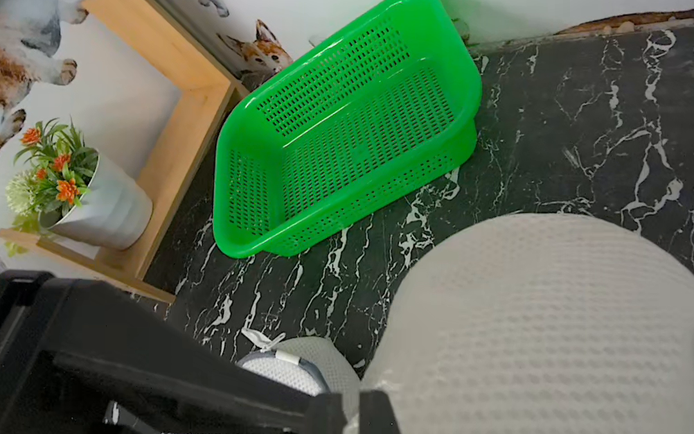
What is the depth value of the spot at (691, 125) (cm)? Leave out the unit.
44.1
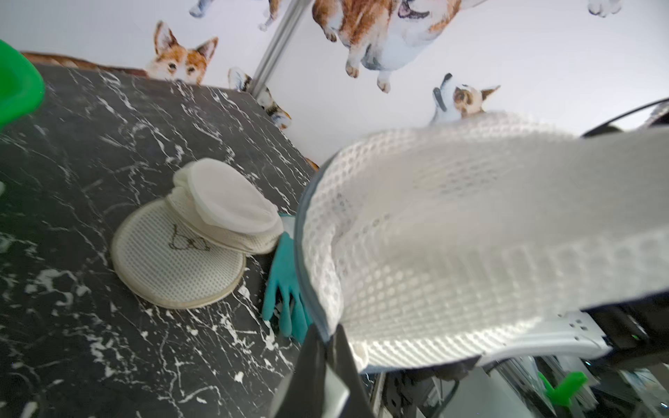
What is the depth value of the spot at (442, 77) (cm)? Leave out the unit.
57.8
